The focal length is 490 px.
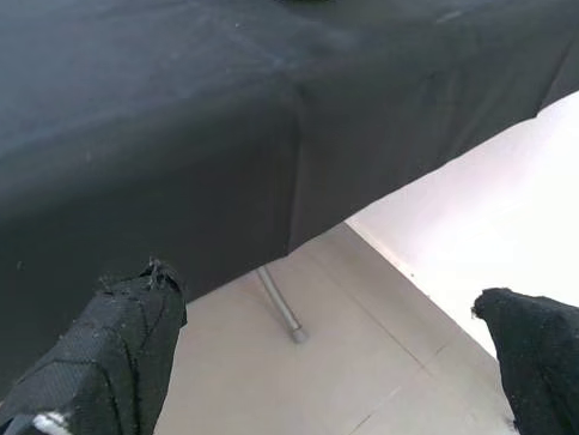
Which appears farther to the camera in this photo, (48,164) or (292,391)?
(292,391)

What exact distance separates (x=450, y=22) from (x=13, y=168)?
26.8 centimetres

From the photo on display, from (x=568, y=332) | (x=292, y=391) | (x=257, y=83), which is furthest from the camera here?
(x=292, y=391)

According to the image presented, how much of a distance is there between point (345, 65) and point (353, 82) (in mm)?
10

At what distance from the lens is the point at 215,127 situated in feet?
0.747

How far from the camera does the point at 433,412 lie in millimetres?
837

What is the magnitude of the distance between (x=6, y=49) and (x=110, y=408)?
220mm

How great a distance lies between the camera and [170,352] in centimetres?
9.2

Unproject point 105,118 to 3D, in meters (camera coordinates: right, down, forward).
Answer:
(-0.078, -0.042, 0.209)

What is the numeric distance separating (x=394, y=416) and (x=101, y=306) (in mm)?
851

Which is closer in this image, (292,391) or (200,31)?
(200,31)

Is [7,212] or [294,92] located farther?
[294,92]

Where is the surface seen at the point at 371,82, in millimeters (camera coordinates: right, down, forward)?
(47, -77, 276)

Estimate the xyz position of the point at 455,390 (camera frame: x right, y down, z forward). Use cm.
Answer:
(30.1, 31.4, 85.9)

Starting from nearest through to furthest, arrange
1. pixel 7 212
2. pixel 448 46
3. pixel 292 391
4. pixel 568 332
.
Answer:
pixel 568 332
pixel 7 212
pixel 448 46
pixel 292 391

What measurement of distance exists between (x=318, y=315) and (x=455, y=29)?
0.669 metres

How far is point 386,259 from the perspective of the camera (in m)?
0.995

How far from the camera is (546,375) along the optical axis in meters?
0.076

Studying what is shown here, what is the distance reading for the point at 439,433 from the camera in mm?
821

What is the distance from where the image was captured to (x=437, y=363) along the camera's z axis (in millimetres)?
882

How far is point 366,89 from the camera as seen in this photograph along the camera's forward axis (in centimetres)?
27.6

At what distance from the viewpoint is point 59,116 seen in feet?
0.676

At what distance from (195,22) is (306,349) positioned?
69.7 centimetres
